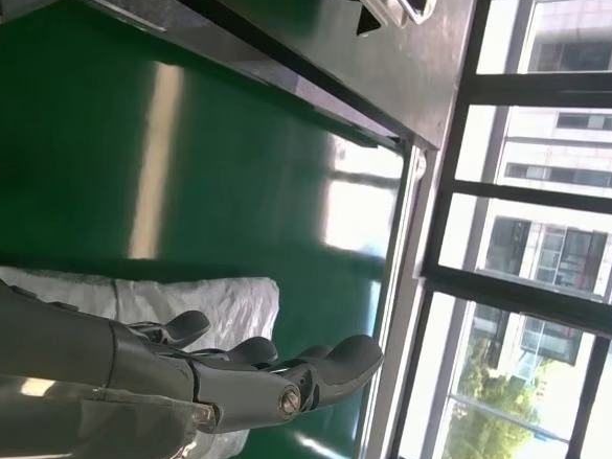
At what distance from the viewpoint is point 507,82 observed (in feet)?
9.11

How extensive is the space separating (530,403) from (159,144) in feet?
9.34

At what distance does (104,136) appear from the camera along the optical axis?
0.33 metres

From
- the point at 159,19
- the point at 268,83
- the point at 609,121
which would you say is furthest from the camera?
the point at 609,121

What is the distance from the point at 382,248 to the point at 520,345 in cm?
222.7

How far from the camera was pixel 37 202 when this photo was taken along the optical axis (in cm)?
29.6

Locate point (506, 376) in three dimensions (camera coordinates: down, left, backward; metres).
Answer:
(0.851, -1.145, -2.706)

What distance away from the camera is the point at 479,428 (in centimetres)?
276.3

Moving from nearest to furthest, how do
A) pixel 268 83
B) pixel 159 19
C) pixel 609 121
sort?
1. pixel 159 19
2. pixel 268 83
3. pixel 609 121

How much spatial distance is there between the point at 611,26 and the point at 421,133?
256.2 centimetres

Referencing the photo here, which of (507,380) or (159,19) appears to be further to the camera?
(507,380)

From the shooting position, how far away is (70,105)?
1.000ft

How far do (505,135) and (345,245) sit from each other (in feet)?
7.94

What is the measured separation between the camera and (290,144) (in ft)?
1.78

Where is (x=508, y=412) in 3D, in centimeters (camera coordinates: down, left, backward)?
(105.1, -115.3, -269.0)

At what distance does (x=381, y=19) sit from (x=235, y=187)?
21.0 cm

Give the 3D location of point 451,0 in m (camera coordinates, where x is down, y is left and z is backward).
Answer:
(-0.350, -0.219, -0.713)

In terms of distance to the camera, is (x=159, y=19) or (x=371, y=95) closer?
(x=159, y=19)

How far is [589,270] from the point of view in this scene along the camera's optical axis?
2.57 metres

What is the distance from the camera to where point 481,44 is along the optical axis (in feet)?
9.41

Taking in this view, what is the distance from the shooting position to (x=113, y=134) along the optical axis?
33.8cm

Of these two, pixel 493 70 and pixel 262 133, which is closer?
pixel 262 133

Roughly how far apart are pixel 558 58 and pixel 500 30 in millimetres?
366
